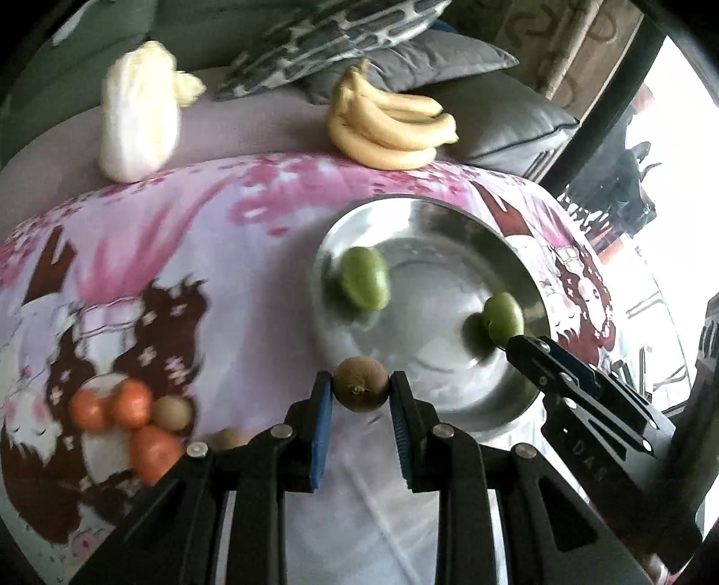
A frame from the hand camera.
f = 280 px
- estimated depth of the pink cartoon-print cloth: 19.5 centimeters
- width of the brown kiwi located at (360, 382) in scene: 2.4 centimeters
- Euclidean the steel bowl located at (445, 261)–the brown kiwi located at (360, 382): 20.4 centimeters
